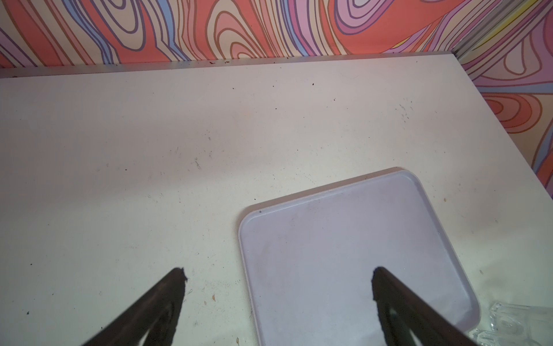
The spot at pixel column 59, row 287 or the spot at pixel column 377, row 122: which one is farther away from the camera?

The spot at pixel column 377, row 122.

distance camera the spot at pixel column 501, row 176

About 46.9 cm.

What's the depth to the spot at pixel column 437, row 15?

About 51.4 cm.

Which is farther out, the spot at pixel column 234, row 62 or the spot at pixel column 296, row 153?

The spot at pixel column 234, row 62.

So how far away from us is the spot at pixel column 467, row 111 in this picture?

About 52.8 cm.

